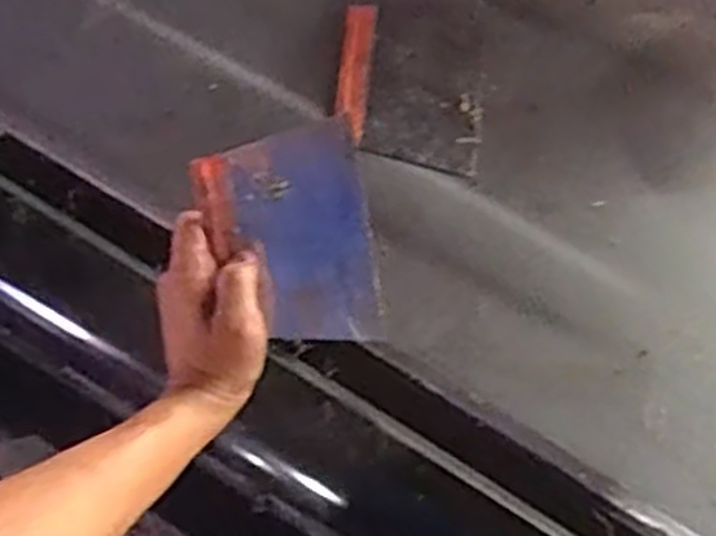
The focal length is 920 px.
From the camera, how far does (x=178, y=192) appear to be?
678mm

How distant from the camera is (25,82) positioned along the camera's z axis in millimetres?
712

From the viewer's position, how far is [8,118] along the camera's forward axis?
2.316 ft

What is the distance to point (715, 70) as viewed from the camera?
654mm

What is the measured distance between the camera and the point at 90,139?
0.693 m

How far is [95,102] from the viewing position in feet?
2.289

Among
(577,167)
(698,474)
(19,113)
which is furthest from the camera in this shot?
(19,113)

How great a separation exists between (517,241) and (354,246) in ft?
0.372

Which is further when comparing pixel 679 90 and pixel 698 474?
pixel 679 90

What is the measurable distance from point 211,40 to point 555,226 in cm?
29.6

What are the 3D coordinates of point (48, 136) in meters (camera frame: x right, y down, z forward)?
(-0.229, -0.099, 0.698)

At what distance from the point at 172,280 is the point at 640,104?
1.140 ft

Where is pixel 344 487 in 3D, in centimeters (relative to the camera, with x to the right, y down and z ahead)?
(-0.8, 14.3, 61.0)

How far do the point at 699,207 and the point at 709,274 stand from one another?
0.048 metres

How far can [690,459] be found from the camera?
0.568 metres

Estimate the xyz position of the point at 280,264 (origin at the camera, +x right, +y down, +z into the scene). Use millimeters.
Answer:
(-49, -2, 591)

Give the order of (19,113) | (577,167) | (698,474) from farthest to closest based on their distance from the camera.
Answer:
(19,113) > (577,167) > (698,474)

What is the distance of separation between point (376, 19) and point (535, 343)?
27.1 cm

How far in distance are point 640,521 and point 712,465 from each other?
5.6 cm

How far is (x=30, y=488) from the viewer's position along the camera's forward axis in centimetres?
46.4

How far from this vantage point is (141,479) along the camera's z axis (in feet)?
1.651

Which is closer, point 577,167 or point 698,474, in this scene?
point 698,474

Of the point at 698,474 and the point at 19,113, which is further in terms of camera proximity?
the point at 19,113
